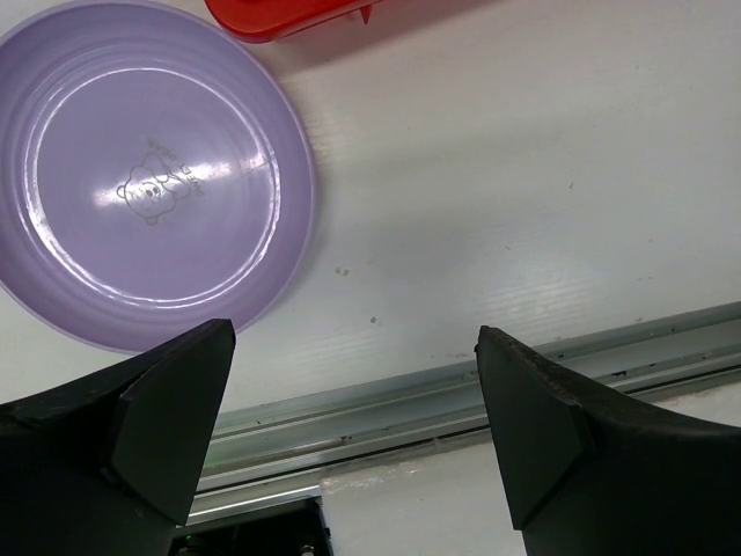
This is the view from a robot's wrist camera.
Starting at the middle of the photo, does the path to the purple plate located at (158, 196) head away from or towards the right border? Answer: away from
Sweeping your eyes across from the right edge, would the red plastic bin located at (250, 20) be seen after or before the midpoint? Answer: after
